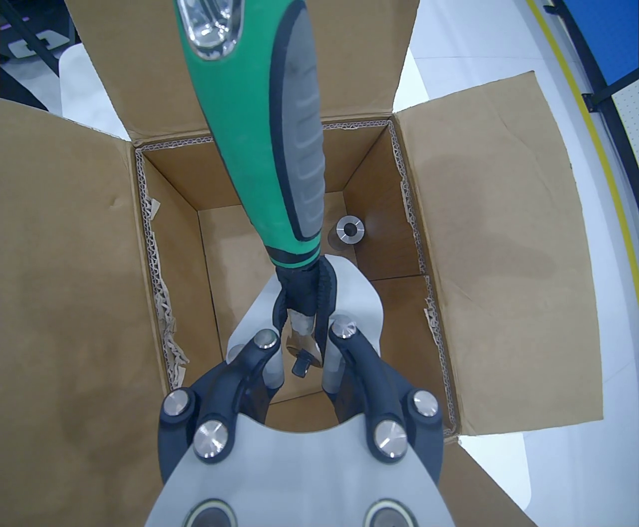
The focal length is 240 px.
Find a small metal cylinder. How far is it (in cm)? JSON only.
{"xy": [350, 230], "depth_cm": 33.6}
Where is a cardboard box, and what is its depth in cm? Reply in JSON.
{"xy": [479, 200], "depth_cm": 20.0}
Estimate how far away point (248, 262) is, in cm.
34.6
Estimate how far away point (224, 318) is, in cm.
33.1
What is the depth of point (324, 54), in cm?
16.8
